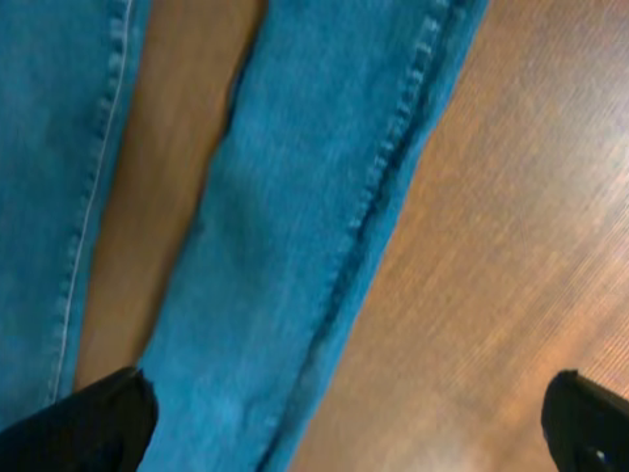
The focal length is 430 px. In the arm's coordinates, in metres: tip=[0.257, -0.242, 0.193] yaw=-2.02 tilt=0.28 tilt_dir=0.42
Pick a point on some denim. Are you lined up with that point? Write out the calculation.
Denim: pixel (347, 78)
Where the gripper would land: (414, 214)
Gap right in the picture ≈ -0.044 m
Gap up in the picture ≈ 0.087 m
Picture right, in the arm's axes = (cos(yaw), sin(yaw)) = (cos(-2.02), sin(-2.02)) = (-0.434, -0.901)
Picture up, in the arm's axes = (-sin(yaw), cos(yaw)) = (0.901, -0.434)
Move = gap right × picture right + gap up × picture up = -0.044 × (-0.434, -0.901) + 0.087 × (0.901, -0.434) = (0.097, 0.002) m
Goal = tip + move = (0.257, -0.242) + (0.097, 0.002) = (0.354, -0.240) m
Length of the move = √(0.097² + 0.002²) = 0.097 m
Lined up (within 0.02 m)? 0.097 ≥ 0.02, so no
